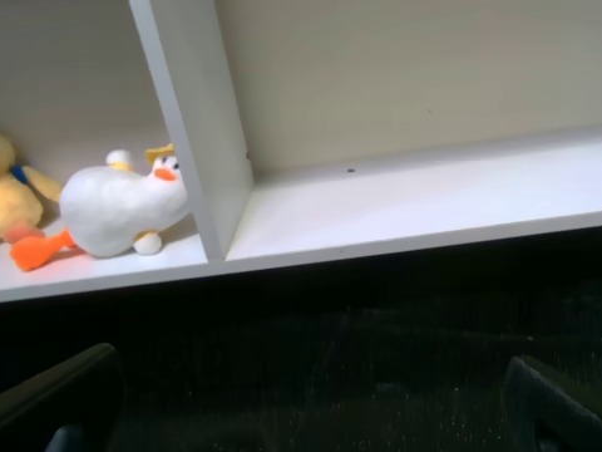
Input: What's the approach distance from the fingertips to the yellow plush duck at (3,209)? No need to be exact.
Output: 11 in.
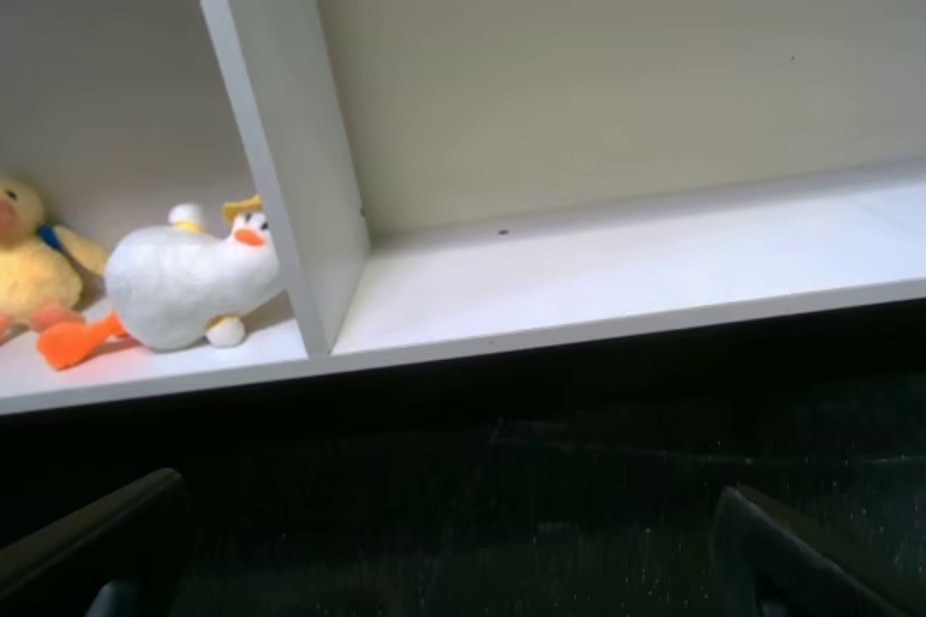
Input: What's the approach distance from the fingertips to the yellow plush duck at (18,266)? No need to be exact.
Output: 11 in.
